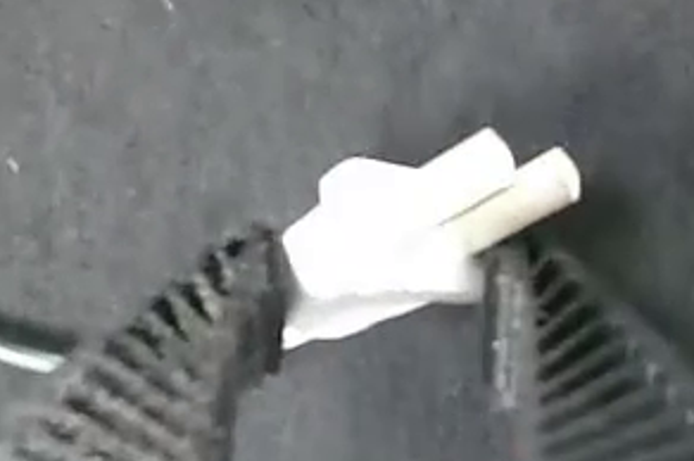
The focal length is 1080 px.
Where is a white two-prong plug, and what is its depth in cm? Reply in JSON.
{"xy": [386, 248], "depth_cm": 11.7}
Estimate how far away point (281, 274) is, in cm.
11.8
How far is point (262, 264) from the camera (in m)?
0.114
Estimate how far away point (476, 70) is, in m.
0.119
